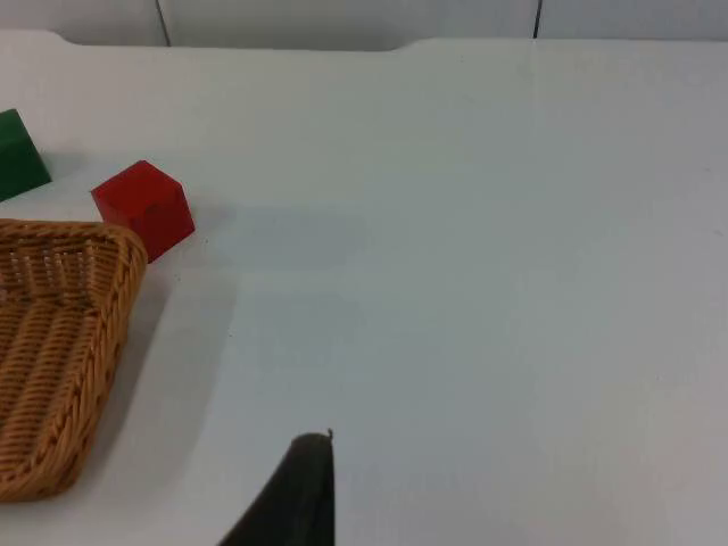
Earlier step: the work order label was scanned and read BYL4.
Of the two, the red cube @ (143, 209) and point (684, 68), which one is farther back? point (684, 68)
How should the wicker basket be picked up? Grip its rim gently
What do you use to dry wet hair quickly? A hair dryer
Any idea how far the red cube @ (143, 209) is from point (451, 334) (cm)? 23.9
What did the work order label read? The work order label read BYL4.
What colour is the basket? Brown
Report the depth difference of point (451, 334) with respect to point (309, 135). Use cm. -15.4
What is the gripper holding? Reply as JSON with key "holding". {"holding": null}
